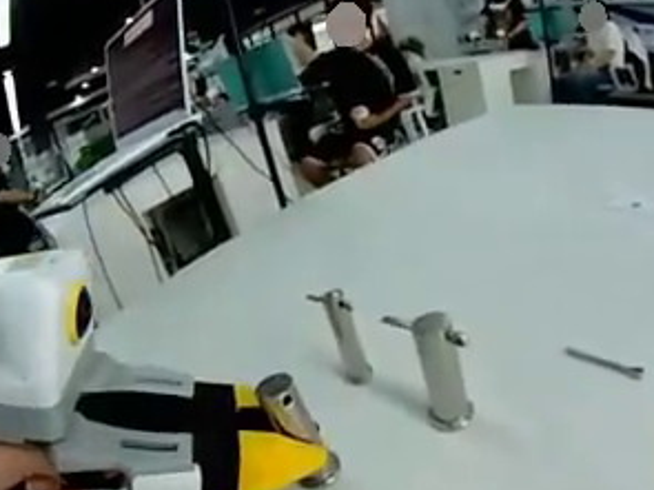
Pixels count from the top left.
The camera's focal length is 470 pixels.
Quick one: depth of the surface at [56, 298]? Round it. Say it as you would aloud. -> sixteen centimetres
What's the depth to the surface at [178, 395]? Round it. Say it as you would aloud. -> twenty-two centimetres
please estimate depth for the surface at [145, 23]
Round it. Say it as you would aloud. -> seventy-four centimetres
Which one is less deep in the scene, the surface at [422, 324] or the surface at [211, 171]? -> the surface at [422, 324]
In terms of distance from the camera, does the surface at [581, 89] exceed the surface at [276, 395]? (yes/no) -> yes
need distance the surface at [145, 23] to the surface at [56, 298]
Round it. Say it as you would aloud. -> seventy-six centimetres
